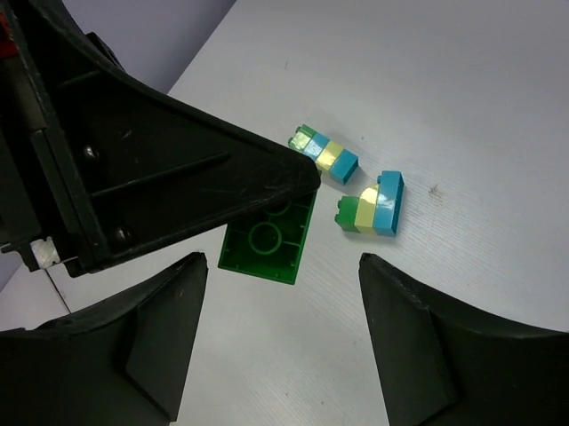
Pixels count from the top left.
How far is the surface at 90,286 from where the picture was taken in cm?
Answer:
54.4 centimeters.
Is the separation between the surface at 435,207 and the camera under 90 centimeters?
Answer:
Yes.
Please compute the straight-line distance between the surface at 164,228 and the surface at 164,14. (in cm)
Answer:
60.6 centimeters.
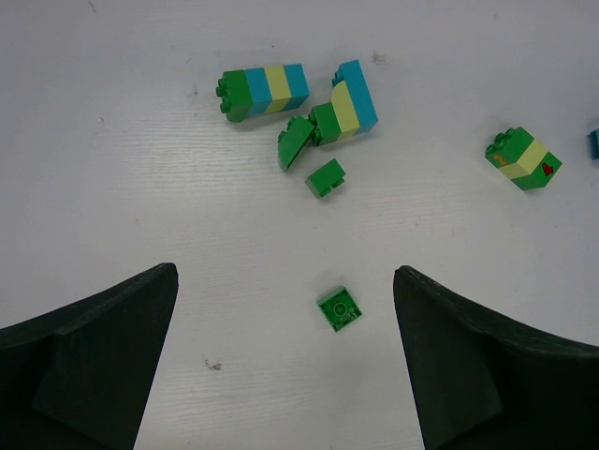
How far is the surface at 284,105 from where the picture was taken in cm?
Answer:
35.1 centimeters.
Is the separation between the surface at 554,294 and the camera under 57 centimeters?
Answer:
Yes.
Please compute the straight-line distance between the surface at 160,24 and the surface at 284,105. (in cm)
Answer:
15.2 centimeters.
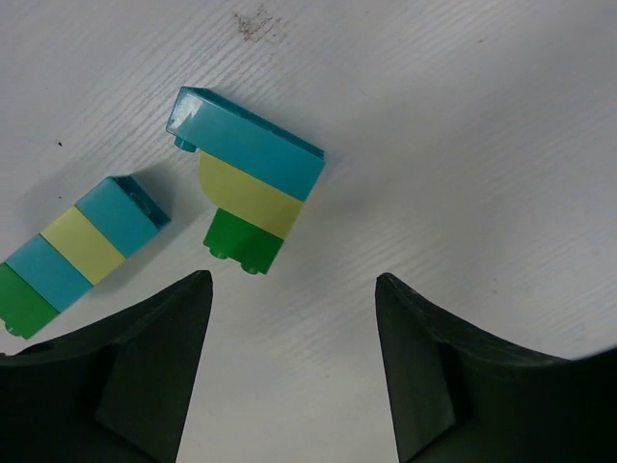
How far is the surface at 172,434 from where the picture was taken in cm?
Answer:
10.6 centimeters.
Is the separation between the surface at 179,236 and the camera under 42 centimeters?
Answer:
Yes.
Please compute the straight-line distance between the surface at 188,139 and the surface at 179,236. (in cm)
Answer:
6.5 centimeters.
